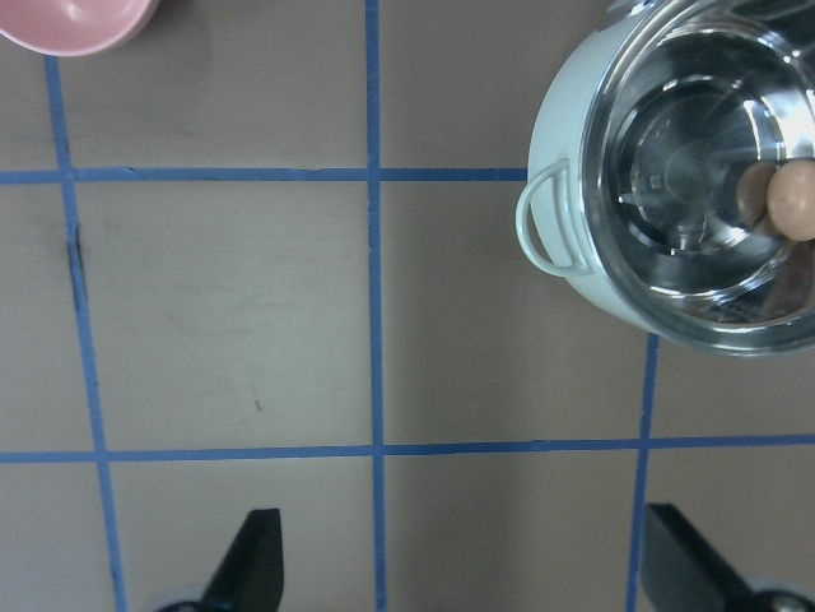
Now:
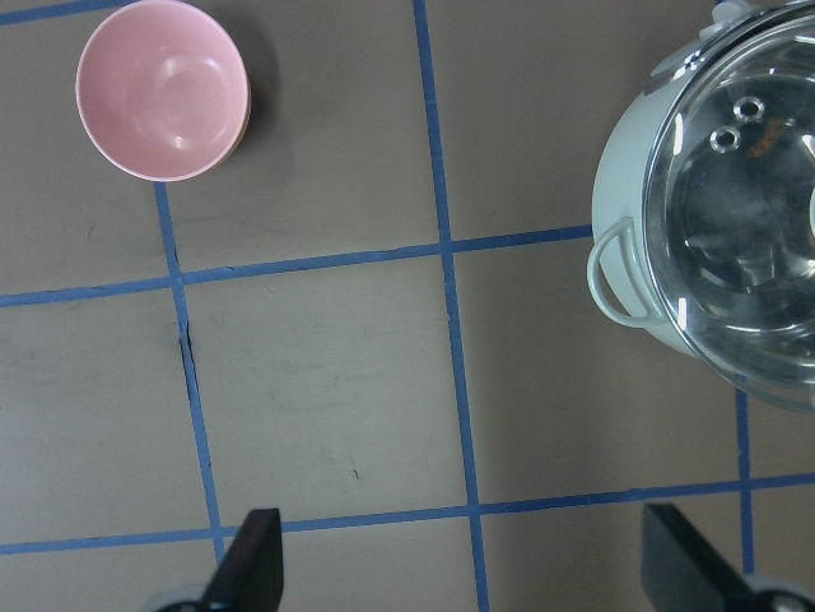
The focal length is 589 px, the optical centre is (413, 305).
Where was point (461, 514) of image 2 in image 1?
[365, 453]
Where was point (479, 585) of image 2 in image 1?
[375, 524]
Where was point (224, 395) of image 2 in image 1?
[116, 311]
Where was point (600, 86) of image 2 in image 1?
[554, 18]
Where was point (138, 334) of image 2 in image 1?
[18, 233]
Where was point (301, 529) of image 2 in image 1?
[195, 458]
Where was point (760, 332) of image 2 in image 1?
[680, 295]
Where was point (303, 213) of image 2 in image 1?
[219, 117]
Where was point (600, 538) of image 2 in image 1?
[499, 485]
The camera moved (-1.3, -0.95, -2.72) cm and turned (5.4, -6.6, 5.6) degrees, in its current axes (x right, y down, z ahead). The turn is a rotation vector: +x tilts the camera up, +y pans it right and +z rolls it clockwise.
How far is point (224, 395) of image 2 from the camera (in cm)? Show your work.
Same point in image 1: (116, 311)
Lens distortion: small
Without the rotation = (116, 311) rotated by (-5.4, 6.6, -5.6) degrees = (199, 390)
Disparity in x = 199 - 224 = -25 px
Pixels from centre = 199 - 413 = -214 px
Depth = (focal length * move right - pixels from centre * move ahead) / disparity = (589 * (-1.3) - (-214) * (-2.72)) / (-25) = (-765.7 - 582.08) / (-25) = -1347.78 / (-25) = 53.9 cm
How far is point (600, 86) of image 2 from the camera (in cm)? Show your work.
Same point in image 1: (554, 18)
Lens distortion: small
Without the rotation = (554, 18) rotated by (-5.4, 6.6, -5.6) degrees = (594, 61)
Disparity in y = 61 - 86 = -25 px
Pixels from centre = 61 - 305 = -244 px
Depth = (focal length * move down - pixels from centre * move ahead) / disparity = (589 * (-0.95) - (-244) * (-2.72)) / (-25) = (-559.55 - 663.68) / (-25) = -1223.23 / (-25) = 48.9 cm
